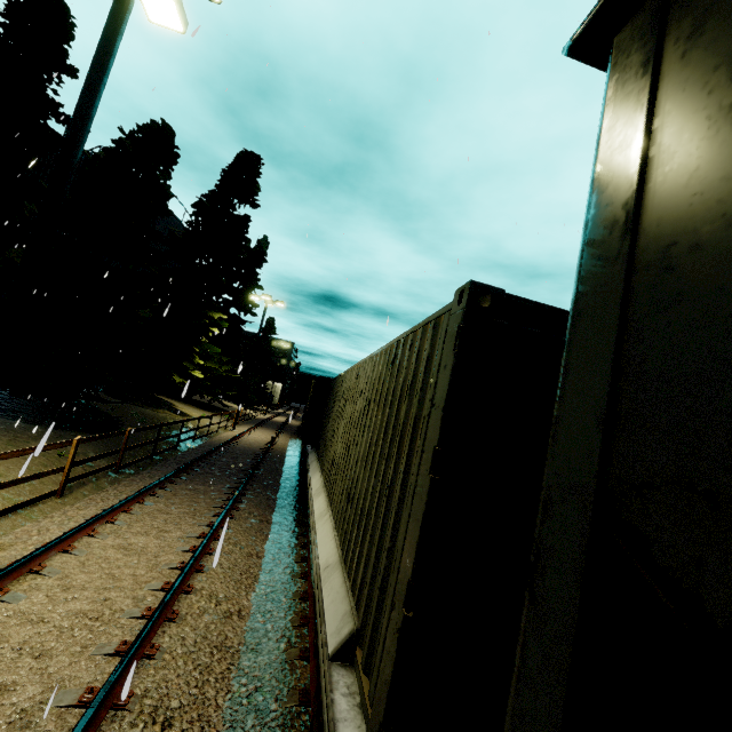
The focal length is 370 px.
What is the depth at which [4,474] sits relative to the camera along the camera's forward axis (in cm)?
781

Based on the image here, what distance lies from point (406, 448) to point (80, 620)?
16.3ft

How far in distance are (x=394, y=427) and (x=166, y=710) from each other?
364cm

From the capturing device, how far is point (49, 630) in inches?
168

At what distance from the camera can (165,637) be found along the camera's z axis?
178 inches

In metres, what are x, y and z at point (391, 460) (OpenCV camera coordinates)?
(0.22, 0.80, 3.09)

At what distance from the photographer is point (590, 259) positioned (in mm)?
803

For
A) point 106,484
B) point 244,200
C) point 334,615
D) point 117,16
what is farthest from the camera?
point 244,200

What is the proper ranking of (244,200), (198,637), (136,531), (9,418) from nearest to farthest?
1. (198,637)
2. (136,531)
3. (9,418)
4. (244,200)

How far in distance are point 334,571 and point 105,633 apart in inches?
123

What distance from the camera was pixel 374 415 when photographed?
160 inches

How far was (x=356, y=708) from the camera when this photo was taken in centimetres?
227

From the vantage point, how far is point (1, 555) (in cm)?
554

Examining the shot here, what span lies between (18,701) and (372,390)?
4452 millimetres

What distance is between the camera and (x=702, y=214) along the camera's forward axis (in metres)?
0.59

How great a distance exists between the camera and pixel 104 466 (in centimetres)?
1002

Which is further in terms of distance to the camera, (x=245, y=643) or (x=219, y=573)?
(x=219, y=573)

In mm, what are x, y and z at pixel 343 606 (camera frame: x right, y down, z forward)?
(-186, 2006, 3049)

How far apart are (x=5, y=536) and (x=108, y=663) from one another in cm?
399

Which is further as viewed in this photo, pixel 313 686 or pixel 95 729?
pixel 313 686

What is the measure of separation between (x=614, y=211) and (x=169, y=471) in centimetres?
1363

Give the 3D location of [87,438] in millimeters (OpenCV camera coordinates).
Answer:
(-6741, 1758, 8859)

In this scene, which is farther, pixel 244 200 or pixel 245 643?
pixel 244 200
